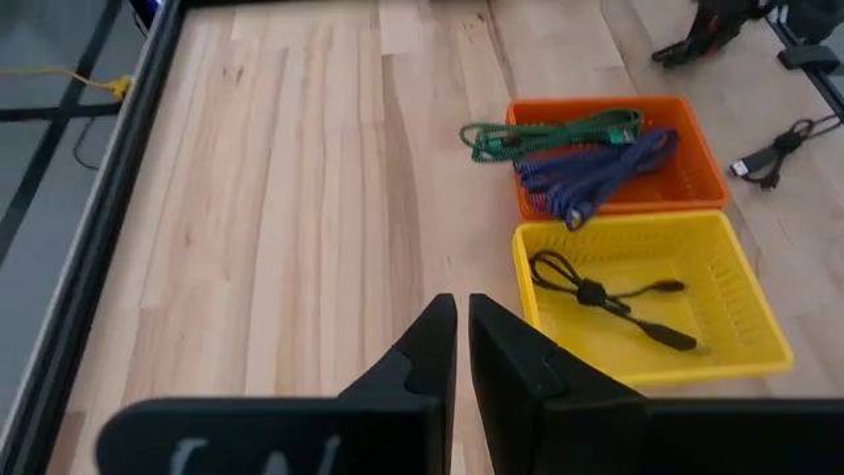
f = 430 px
Compute the distance from the fingertips to the orange slotted plastic bin at (683, 186). In cm, please.
32 cm
Robot self-check: advance 10 cm in gripper direction; still short of the yellow basket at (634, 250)? Reply YES or NO.
YES
What left-right shift would put the TCP in line with the yellow basket? In cm, please.
right by 15 cm
